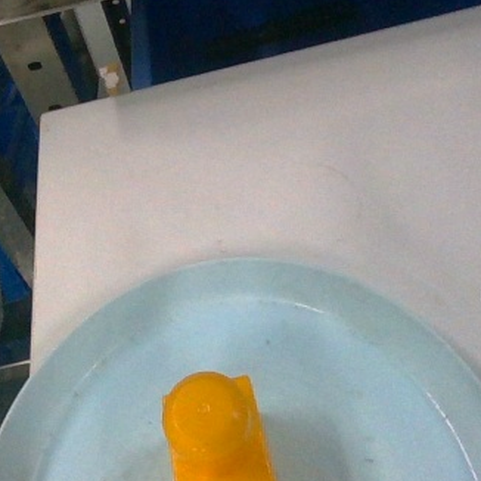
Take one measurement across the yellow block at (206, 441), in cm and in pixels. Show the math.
Physical span ≈ 2.8 cm
Edges: (170, 448), (262, 431)
Apparent span = √((262 − 170)² + (448 − 431)²) = 94 px
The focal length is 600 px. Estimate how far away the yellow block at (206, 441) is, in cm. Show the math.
Distance = focal length × physical span ÷ apparent span = 600 × 2.8 ÷ 94 = 17.9 cm
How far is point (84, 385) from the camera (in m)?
0.243
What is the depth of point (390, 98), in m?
0.341
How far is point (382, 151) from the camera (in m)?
0.314
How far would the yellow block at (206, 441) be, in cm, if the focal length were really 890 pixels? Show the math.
Distance = focal length × physical span ÷ apparent span = 890 × 2.8 ÷ 94 = 26.5 cm
